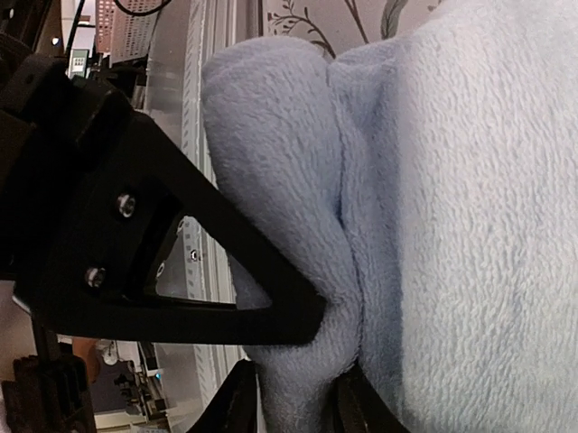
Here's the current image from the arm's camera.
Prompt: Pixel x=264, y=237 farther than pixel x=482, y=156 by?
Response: Pixel x=264, y=237 is 0.8 inches farther back.

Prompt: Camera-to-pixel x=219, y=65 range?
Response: 3.1 inches from the camera.

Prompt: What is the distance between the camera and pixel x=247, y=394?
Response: Roughly 3.0 inches from the viewpoint.

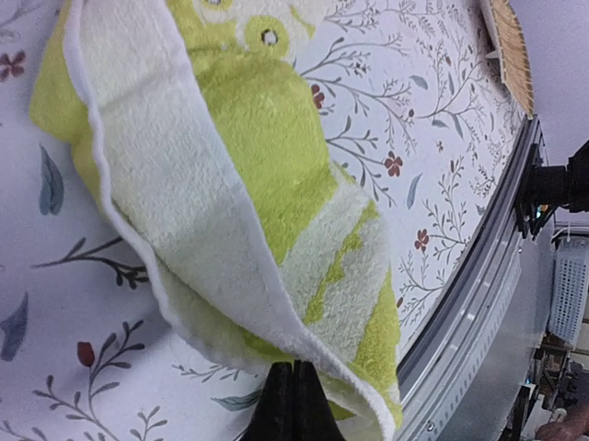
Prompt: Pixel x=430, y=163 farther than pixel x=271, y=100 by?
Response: Pixel x=430, y=163 is 4.9 inches farther back.

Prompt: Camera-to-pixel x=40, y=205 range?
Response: 3.6 inches from the camera.

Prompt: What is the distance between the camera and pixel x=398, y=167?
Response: Roughly 7.9 inches from the viewpoint.

